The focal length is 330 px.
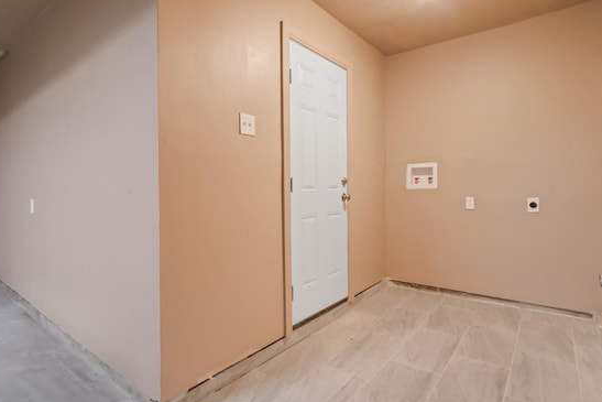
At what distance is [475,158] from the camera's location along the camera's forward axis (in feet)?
10.6

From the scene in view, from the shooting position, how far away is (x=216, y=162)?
179 centimetres

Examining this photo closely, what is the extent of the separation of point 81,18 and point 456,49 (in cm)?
318

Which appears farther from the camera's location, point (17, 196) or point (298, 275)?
point (17, 196)

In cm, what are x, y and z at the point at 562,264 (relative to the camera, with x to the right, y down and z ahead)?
(215, 52, 289)

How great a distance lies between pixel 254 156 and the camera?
2.03 m

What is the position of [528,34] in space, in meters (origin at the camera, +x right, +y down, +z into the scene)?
(1.96, -1.44, 2.95)

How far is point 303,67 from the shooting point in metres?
2.45

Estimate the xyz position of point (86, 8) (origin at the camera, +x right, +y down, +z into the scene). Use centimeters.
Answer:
(-134, -120, 199)

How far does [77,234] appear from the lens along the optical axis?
6.96ft

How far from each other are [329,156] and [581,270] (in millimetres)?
2209

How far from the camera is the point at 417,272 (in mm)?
3579

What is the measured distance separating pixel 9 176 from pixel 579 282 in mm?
5318

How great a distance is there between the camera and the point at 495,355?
7.19 feet

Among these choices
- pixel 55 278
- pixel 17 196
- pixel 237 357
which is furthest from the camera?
pixel 17 196

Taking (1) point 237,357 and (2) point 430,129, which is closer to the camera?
(1) point 237,357

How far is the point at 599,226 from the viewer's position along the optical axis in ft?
9.04

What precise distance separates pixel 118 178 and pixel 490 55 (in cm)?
328

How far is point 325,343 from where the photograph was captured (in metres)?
2.36

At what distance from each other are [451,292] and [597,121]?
186 cm

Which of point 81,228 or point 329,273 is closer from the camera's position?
point 81,228

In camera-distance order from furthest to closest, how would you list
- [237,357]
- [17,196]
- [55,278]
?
[17,196] > [55,278] > [237,357]

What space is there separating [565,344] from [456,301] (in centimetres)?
92
